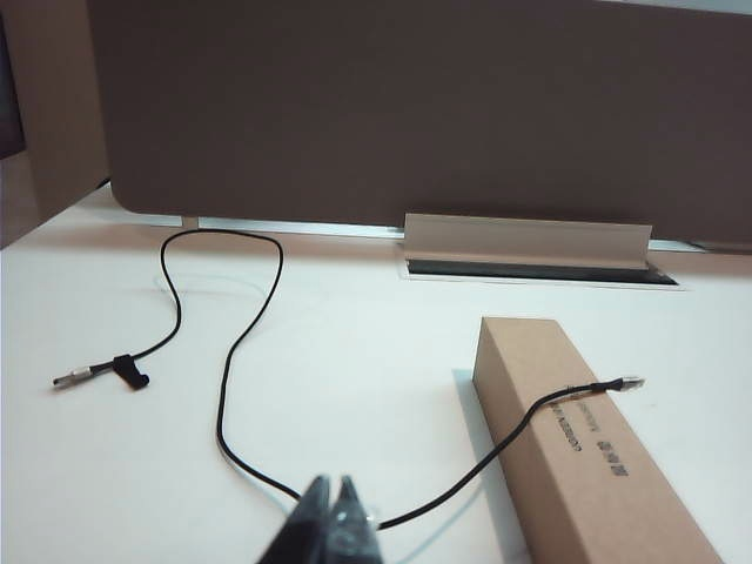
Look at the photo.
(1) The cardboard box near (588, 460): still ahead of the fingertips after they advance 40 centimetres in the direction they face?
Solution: no
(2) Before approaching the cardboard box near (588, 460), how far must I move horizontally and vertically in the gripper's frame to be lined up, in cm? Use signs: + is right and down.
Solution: (12.3, 15.7)
